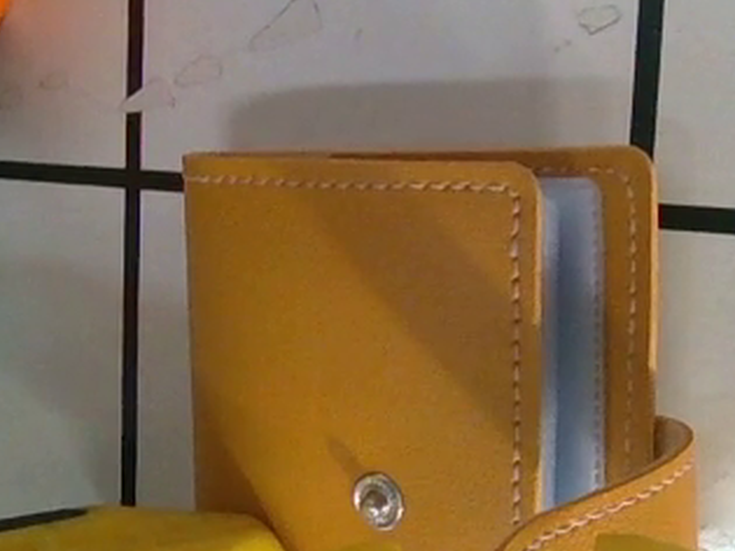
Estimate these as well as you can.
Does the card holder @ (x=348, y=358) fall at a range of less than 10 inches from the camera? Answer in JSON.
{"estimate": true}
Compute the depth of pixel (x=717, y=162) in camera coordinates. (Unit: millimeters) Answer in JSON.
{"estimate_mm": 133}
